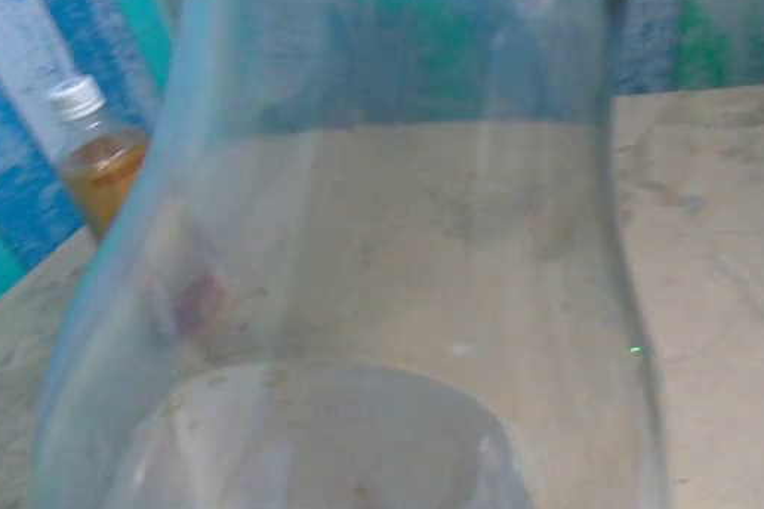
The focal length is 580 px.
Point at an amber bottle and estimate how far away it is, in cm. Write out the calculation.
Pixel: (107, 175)
Opposite edges: (60, 172), (142, 130)
Size in pixels = sqrt((142 - 60)^2 + (172 - 130)^2) = 92 px
True size ≈ 6.0 cm
Distance from the camera = focal length * true size / size in pixels = 580 * 6.0 / 92 = 37.8 cm
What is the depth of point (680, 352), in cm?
30.6
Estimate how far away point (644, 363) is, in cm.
31.0
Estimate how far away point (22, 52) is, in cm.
59.5
